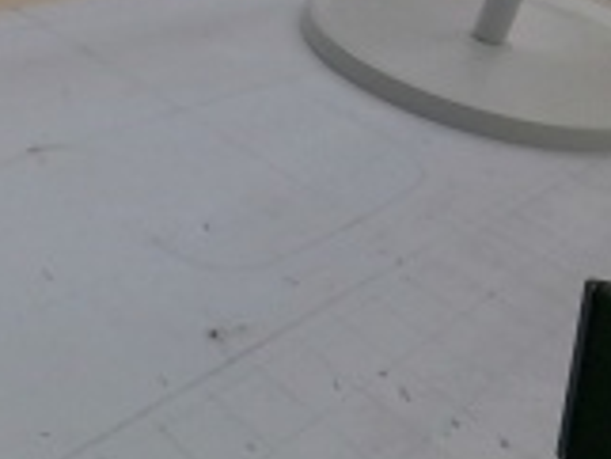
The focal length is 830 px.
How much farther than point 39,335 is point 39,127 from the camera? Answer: 3.9 inches
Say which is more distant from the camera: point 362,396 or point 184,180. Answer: Point 184,180
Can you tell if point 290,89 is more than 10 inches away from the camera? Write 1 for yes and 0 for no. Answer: 1
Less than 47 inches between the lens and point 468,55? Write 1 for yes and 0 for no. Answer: 1
